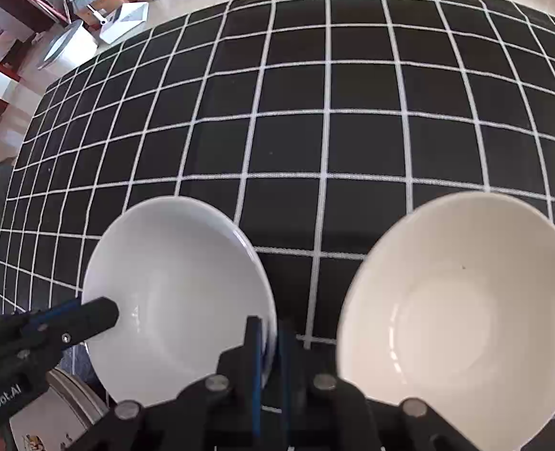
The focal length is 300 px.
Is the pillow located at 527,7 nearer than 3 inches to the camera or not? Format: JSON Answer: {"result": null}
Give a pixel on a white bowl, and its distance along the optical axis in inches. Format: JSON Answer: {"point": [176, 297], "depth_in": 6}
